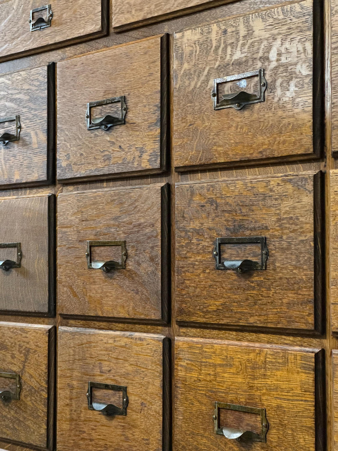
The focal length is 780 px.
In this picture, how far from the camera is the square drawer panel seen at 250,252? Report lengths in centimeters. Looking through the camera, the square drawer panel seen at 250,252 is about 91.4 centimeters away.
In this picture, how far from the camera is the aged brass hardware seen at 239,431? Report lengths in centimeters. Looking through the camera, the aged brass hardware seen at 239,431 is about 90.6 centimeters away.
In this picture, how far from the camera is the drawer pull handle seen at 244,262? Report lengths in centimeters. Looking through the camera, the drawer pull handle seen at 244,262 is about 90.5 centimeters away.
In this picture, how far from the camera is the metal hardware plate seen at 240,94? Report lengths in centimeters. Looking through the camera, the metal hardware plate seen at 240,94 is about 91.2 centimeters away.
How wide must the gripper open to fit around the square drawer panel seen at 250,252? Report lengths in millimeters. The real width of the square drawer panel seen at 250,252 is roughly 183 millimeters.
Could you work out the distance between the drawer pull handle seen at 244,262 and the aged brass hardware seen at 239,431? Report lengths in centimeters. The vector from the drawer pull handle seen at 244,262 to the aged brass hardware seen at 239,431 has a length of 19.6 centimeters.
